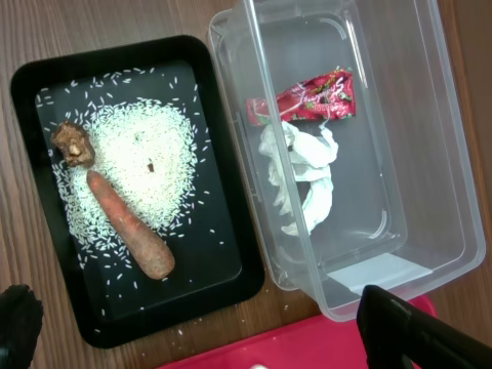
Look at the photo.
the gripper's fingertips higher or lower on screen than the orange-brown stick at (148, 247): lower
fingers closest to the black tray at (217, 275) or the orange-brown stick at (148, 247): the orange-brown stick
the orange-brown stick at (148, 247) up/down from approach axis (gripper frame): down by 12.4 cm
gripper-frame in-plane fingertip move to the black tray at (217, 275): right by 2.0 cm, down by 18.2 cm
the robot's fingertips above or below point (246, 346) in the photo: above
